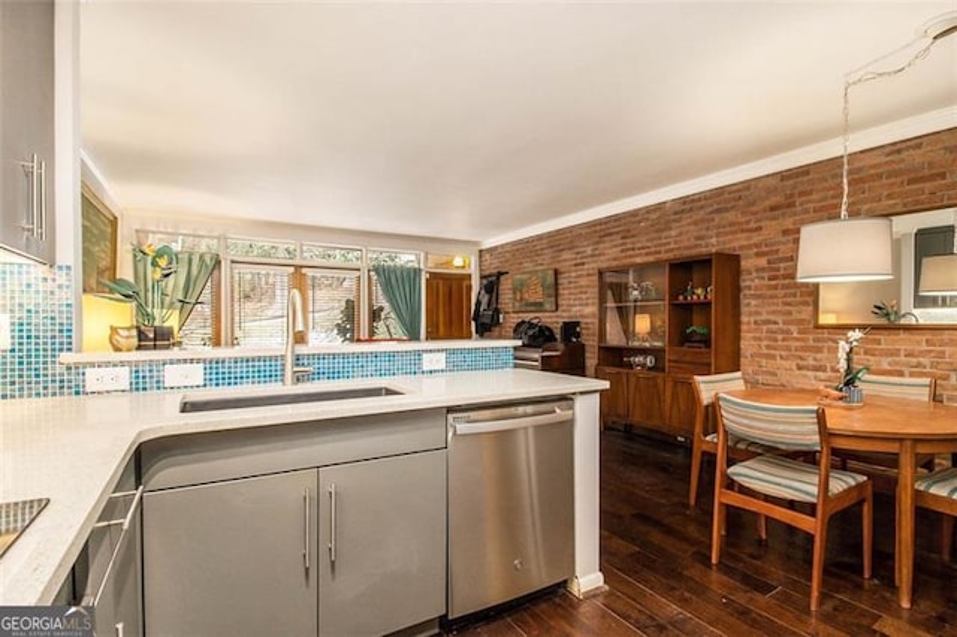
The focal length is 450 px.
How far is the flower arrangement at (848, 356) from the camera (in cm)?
252.0
